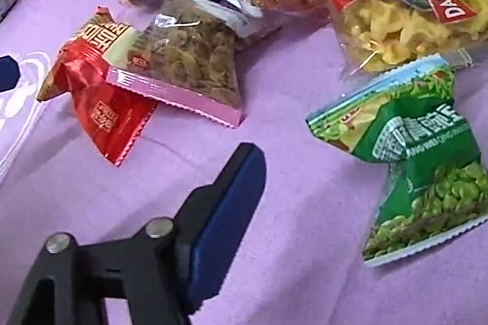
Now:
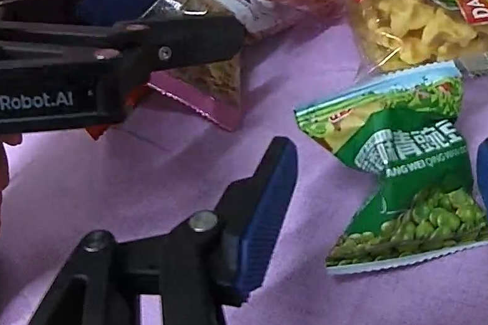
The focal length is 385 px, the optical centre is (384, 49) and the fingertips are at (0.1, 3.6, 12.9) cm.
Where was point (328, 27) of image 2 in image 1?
[316, 29]
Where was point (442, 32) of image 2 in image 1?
[419, 32]
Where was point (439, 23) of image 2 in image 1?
[415, 25]
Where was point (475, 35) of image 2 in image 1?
[449, 34]
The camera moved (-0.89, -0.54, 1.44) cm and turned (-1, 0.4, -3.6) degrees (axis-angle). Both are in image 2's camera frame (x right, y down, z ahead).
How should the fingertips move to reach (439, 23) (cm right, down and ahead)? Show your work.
Same point in image 1: (415, 25)
Lens distortion: small
Corrected for the turn = (415, 25) rotated by (1, -0.4, 3.6) degrees = (414, 20)
Shift in x = 414 - 439 = -25 px
Pixels from centre = 414 - 384 = 30 px
Depth = (focal length * move right - pixels from centre * move ahead) / shift = (385 * (-0.89) - 30 * 1.44) / (-25) = (-342.65 - 43.2) / (-25) = -385.85 / (-25) = 15.4 cm
Right of the camera = (x - centre x) * depth / focal length = (439 - 384) * 15.4 / 385 = 2.2 cm
Down from the camera = (y - centre y) * depth / focal length = (23 - 49) * 15.4 / 385 = -1.0 cm
From the fingertips = (right, down, depth) - fingertips = (2.2, -1.0, 15.4) - (0.1, 3.6, 12.9) = (2.1, -4.6, 2.5) cm
Between the fingers? no
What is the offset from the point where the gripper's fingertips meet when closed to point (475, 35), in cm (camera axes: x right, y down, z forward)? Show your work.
Same point in image 1: (449, 34)
Lens distortion: small
Corrected for the turn = (449, 34) rotated by (1, -0.4, 3.6) degrees = (447, 31)
Shift in x = 447 - 475 = -28 px
Pixels from centre = 447 - 384 = 63 px
Depth = (focal length * move right - pixels from centre * move ahead) / shift = (385 * (-0.89) - 63 * 1.44) / (-28) = (-342.65 - 90.72) / (-28) = -433.37 / (-28) = 15.5 cm
Right of the camera = (x - centre x) * depth / focal length = (475 - 384) * 15.5 / 385 = 3.7 cm
Down from the camera = (y - centre y) * depth / focal length = (35 - 49) * 15.5 / 385 = -0.6 cm
From the fingertips = (right, down, depth) - fingertips = (3.7, -0.6, 15.5) - (0.1, 3.6, 12.9) = (3.6, -4.2, 2.6) cm
Between the fingers? no
